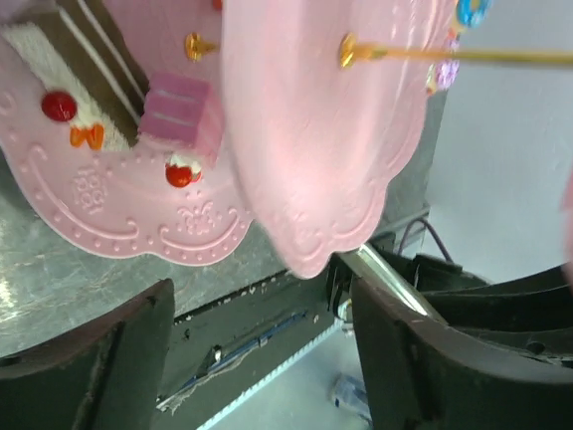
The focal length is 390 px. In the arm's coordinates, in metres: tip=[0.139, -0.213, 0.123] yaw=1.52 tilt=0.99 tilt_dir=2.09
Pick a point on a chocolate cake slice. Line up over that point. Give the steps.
Chocolate cake slice: at (72, 44)
Where the gripper would land: (108, 229)
Offset right in the picture ≈ -0.014 m
Offset up in the picture ≈ 0.088 m
Picture right, in the arm's axes = (cos(yaw), sin(yaw)) = (cos(1.52), sin(1.52)) = (0.051, 0.999)
Picture up, in the arm's axes = (-sin(yaw), cos(yaw)) = (-0.999, 0.051)
Move = offset right × picture right + offset up × picture up = -0.014 × (0.051, 0.999) + 0.088 × (-0.999, 0.051) = (-0.089, -0.009) m
Goal = tip + move = (0.139, -0.213) + (-0.089, -0.009) = (0.050, -0.222) m
Distance to move = √((-0.089)² + (-0.009)²) = 0.089 m
Lined up to begin with (within 0.02 m)? 0.089 ≥ 0.02, so no
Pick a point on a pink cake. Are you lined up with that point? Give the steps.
Pink cake: at (182, 119)
Where the gripper would land: (108, 229)
Offset right in the picture ≈ 0.021 m
Offset up in the picture ≈ 0.058 m
Picture right, in the arm's axes = (cos(yaw), sin(yaw)) = (cos(1.52), sin(1.52)) = (0.051, 0.999)
Picture up, in the arm's axes = (-sin(yaw), cos(yaw)) = (-0.999, 0.051)
Move = offset right × picture right + offset up × picture up = 0.021 × (0.051, 0.999) + 0.058 × (-0.999, 0.051) = (-0.057, 0.024) m
Goal = tip + move = (0.139, -0.213) + (-0.057, 0.024) = (0.082, -0.189) m
Distance to move = √((-0.057)² + 0.024²) = 0.062 m
Lined up (within 0.02 m)? 0.062 ≥ 0.02, so no
